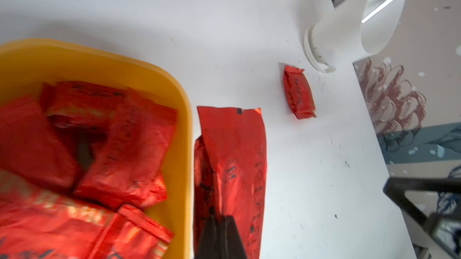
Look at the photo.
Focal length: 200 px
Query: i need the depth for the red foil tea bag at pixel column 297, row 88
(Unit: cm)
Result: 38.7
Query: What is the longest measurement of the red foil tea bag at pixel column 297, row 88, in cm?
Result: 10.1
